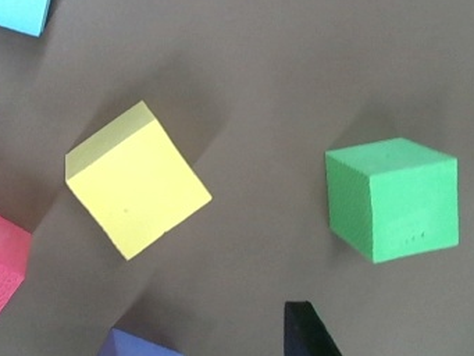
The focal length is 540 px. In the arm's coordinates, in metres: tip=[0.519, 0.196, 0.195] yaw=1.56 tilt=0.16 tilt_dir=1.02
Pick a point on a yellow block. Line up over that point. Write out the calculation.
Yellow block: at (128, 174)
Going straight down, the gripper lands at: (105, 175)
Offset right in the picture ≈ 0.013 m
Offset up in the picture ≈ -0.001 m
Picture right, in the arm's axes = (cos(yaw), sin(yaw)) = (cos(1.56), sin(1.56)) = (0.011, 1.000)
Picture up, in the arm's axes = (-sin(yaw), cos(yaw)) = (-1.000, 0.011)
Move = offset right × picture right + offset up × picture up = 0.013 × (0.011, 1.000) + (-0.001) × (-1.000, 0.011) = (0.001, 0.013) m
New position = tip + move = (0.519, 0.196) + (0.001, 0.013) = (0.520, 0.209) m
Distance to move = √(0.001² + 0.013²) = 0.013 m
Lined up to begin with (within 0.02 m)? 0.013 < 0.02, so yes
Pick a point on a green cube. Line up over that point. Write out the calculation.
Green cube: at (391, 188)
Going straight down, the gripper lands at: (105, 175)
Offset right in the picture ≈ 0.177 m
Offset up in the picture ≈ -0.020 m
Picture right, in the arm's axes = (cos(yaw), sin(yaw)) = (cos(1.56), sin(1.56)) = (0.011, 1.000)
Picture up, in the arm's axes = (-sin(yaw), cos(yaw)) = (-1.000, 0.011)
Move = offset right × picture right + offset up × picture up = 0.177 × (0.011, 1.000) + (-0.020) × (-1.000, 0.011) = (0.022, 0.177) m
New position = tip + move = (0.519, 0.196) + (0.022, 0.177) = (0.541, 0.373) m
Distance to move = √(0.022² + 0.177²) = 0.178 m
Lined up to begin with (within 0.02 m)? 0.178 ≥ 0.02, so no
